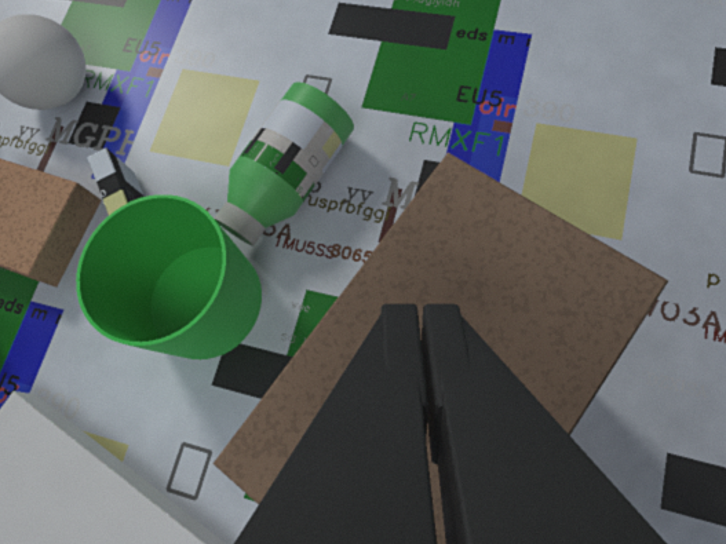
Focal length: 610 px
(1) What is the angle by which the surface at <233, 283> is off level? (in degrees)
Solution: about 87 degrees
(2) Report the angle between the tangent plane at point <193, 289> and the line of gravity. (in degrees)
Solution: about 90 degrees
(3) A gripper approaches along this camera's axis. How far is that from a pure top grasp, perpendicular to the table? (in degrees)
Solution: about 19 degrees
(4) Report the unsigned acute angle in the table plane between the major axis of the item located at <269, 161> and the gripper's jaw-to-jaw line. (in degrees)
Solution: about 58 degrees
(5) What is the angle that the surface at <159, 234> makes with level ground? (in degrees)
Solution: about 87 degrees
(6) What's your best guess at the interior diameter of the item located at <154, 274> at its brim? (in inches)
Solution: about 3.2 inches
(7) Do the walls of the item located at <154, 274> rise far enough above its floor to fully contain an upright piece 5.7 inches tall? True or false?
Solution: false
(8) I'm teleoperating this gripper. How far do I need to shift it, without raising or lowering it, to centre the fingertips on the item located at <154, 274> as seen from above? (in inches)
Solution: about 6.7 inches
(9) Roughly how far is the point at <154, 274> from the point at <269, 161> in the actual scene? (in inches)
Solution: about 4.4 inches
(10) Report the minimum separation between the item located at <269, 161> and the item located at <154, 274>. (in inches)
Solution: about 0.2 inches
